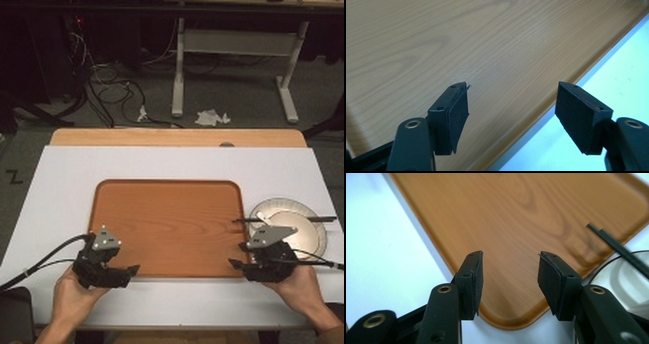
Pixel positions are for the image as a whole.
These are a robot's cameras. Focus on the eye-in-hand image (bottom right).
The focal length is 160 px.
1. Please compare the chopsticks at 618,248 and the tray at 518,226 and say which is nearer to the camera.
The chopsticks, by the look of it.
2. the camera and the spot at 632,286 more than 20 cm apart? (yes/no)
No
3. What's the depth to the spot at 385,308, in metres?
About 0.137 m from the camera.
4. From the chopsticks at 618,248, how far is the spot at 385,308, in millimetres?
Roughly 212 mm in a straight line.
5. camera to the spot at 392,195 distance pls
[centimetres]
About 18.4 cm from the camera.
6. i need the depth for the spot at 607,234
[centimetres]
Depth: 14.3 cm.
